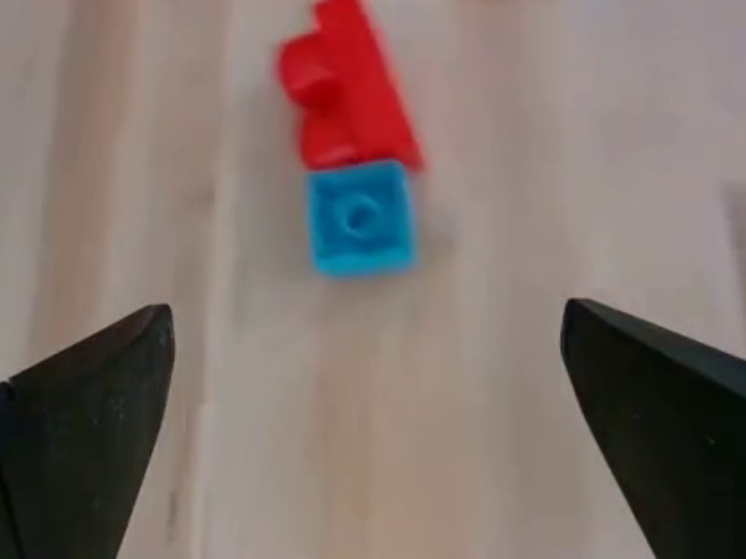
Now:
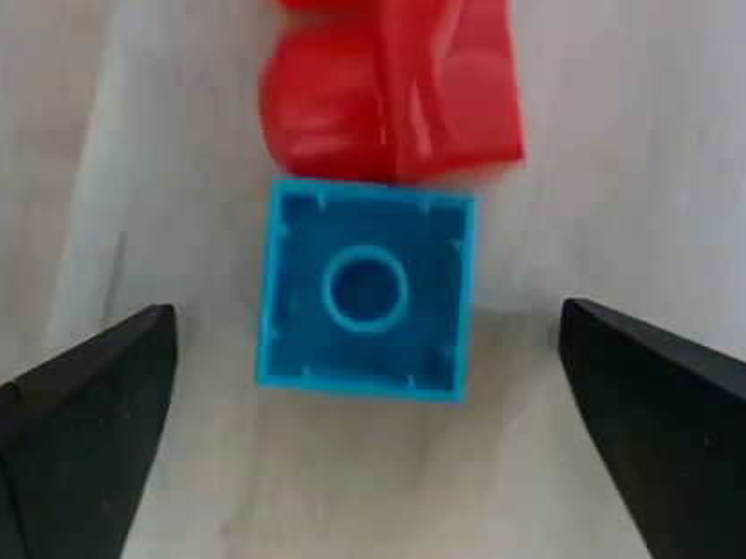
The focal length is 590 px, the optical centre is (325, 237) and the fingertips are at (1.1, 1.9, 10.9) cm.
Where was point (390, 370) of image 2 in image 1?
[378, 250]
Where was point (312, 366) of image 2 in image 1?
[340, 253]
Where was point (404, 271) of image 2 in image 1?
[376, 203]
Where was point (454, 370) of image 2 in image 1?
[408, 243]
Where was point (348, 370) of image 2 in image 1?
[357, 251]
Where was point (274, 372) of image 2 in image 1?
[323, 257]
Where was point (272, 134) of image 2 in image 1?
[306, 157]
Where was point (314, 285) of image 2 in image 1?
[337, 220]
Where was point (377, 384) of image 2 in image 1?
[371, 255]
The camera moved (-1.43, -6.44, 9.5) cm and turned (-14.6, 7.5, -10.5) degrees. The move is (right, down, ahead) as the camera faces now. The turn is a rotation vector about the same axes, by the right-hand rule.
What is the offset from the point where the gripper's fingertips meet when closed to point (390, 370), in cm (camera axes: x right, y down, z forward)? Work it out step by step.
Match in image 1: (378, 250)
Lens distortion: small
With the camera's turn undone = (378, 250) rotated by (14.6, -7.5, 10.5) degrees = (312, 101)
Parallax in y = 101 - 370 = -269 px
Pixels from centre = 101 - 237 = -136 px
Depth = (focal length * move down - pixels from centre * move ahead) / parallax = (590 * (-6.44) - (-136) * 9.5) / (-269) = (-3799.6 - (-1292)) / (-269) = -2507.6 / (-269) = 9.3 cm
Right of the camera = (x - centre x) * depth / focal length = (390 - 325) * 9.3 / 590 = 1.0 cm
Down from the camera = (y - centre y) * depth / focal length = (370 - 237) * 9.3 / 590 = 2.1 cm
Offset = (right, down, depth) - fingertips = (1.0, 2.1, 9.3) - (1.1, 1.9, 10.9) = (-0.1, 0.2, -1.6) cm
Between the fingers? yes
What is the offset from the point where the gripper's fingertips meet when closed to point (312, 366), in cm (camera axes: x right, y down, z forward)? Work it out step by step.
Match in image 1: (340, 253)
Lens distortion: small
With the camera's turn undone = (340, 253) rotated by (14.6, -7.5, 10.5) degrees = (273, 96)
Parallax in y = 96 - 366 = -270 px
Pixels from centre = 96 - 237 = -141 px
Depth = (focal length * move down - pixels from centre * move ahead) / parallax = (590 * (-6.44) - (-141) * 9.5) / (-270) = (-3799.6 - (-1339.5)) / (-270) = -2460.1 / (-270) = 9.1 cm
Right of the camera = (x - centre x) * depth / focal length = (312 - 325) * 9.1 / 590 = -0.2 cm
Down from the camera = (y - centre y) * depth / focal length = (366 - 237) * 9.1 / 590 = 2.0 cm
Offset = (right, down, depth) - fingertips = (-0.2, 2.0, 9.1) - (1.1, 1.9, 10.9) = (-1.3, 0.1, -1.8) cm
Between the fingers? yes
